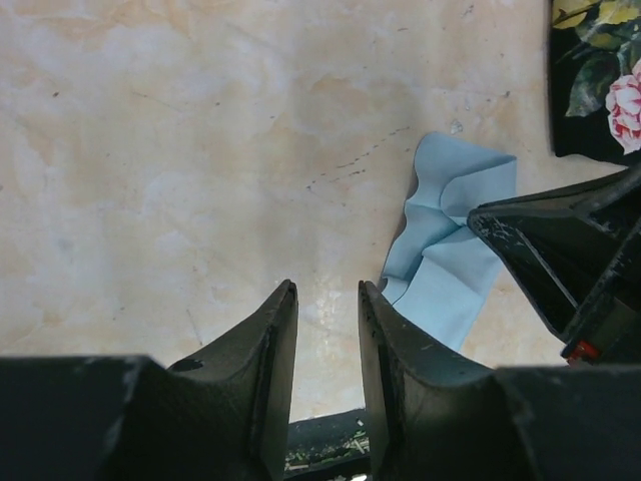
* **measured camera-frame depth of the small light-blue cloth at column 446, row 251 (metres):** 0.231
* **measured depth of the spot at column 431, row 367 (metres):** 0.073
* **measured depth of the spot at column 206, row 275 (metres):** 0.184
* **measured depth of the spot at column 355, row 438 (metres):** 0.248
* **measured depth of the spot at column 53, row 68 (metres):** 0.152
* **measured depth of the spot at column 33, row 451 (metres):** 0.030
